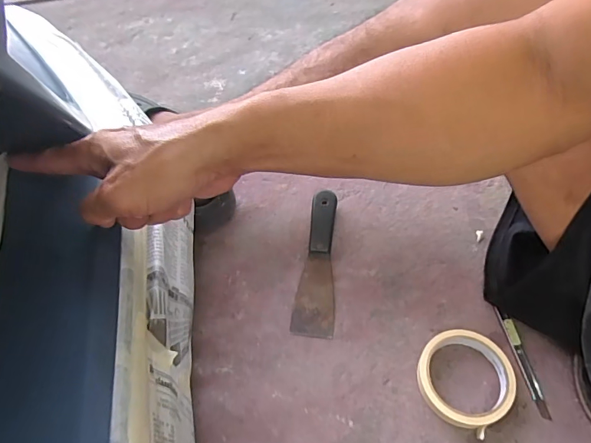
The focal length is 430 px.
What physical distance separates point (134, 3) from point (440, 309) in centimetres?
90.4

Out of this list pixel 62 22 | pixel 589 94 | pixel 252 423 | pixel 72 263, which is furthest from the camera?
pixel 62 22

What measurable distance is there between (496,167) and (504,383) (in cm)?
26.6

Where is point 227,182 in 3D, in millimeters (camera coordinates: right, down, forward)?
(-49, -28, 306)

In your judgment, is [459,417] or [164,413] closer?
[164,413]

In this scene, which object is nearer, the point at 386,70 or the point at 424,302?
the point at 386,70

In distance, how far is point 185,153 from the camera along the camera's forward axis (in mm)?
264

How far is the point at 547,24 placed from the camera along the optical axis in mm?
241

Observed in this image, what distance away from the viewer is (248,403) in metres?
0.451

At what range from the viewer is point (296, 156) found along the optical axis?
0.936ft

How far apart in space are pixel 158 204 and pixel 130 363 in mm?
105

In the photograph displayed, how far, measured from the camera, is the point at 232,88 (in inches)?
29.40

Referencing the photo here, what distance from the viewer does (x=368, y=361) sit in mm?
469

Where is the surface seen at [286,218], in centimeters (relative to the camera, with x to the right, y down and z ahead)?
(-1.3, -0.4, 59.9)

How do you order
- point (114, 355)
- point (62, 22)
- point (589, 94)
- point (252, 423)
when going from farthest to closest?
point (62, 22) → point (252, 423) → point (114, 355) → point (589, 94)

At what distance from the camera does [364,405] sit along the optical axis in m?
0.444

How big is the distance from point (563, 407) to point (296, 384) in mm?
273

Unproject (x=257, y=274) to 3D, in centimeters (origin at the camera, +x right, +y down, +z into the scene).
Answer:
(-4.8, 6.7, 54.1)

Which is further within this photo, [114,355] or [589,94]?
[114,355]

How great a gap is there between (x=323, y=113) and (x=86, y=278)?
198mm

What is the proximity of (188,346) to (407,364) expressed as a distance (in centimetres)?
23.3

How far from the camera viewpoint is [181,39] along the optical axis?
85.7 centimetres

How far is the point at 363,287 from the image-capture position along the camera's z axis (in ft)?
1.714
